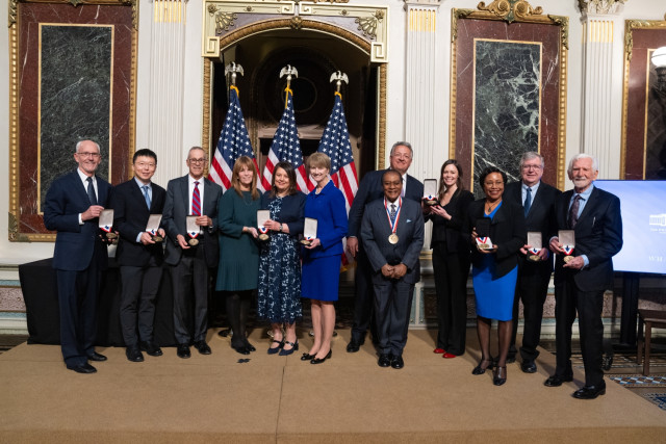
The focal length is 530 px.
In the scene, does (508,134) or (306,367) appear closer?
(306,367)

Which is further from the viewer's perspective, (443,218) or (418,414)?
(443,218)

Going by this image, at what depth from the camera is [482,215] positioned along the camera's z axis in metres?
4.01

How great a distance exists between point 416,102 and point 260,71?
10.9 ft

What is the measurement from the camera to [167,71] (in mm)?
5809

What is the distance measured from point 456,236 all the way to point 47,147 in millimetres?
4494

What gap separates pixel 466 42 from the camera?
6078 mm

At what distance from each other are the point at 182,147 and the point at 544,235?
388cm

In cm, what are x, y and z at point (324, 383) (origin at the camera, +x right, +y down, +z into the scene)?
(-6, 118, 388)

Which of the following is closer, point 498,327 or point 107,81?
point 498,327

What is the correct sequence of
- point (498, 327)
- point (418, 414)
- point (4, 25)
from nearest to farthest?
point (418, 414) < point (498, 327) < point (4, 25)

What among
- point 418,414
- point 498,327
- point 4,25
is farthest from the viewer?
point 4,25

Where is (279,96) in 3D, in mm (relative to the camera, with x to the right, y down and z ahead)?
(-856, -2010, 8430)

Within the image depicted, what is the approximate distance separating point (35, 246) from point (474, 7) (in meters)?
5.64

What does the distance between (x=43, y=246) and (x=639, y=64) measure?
7122mm

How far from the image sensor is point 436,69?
603 centimetres

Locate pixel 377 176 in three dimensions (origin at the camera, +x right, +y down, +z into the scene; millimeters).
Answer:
(406, -421, 4852)

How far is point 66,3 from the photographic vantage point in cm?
579

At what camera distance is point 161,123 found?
5812 millimetres

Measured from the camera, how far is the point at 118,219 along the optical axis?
14.1 ft

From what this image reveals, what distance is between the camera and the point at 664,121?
6.18 meters

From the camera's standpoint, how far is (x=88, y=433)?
9.84ft

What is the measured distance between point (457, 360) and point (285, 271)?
167cm
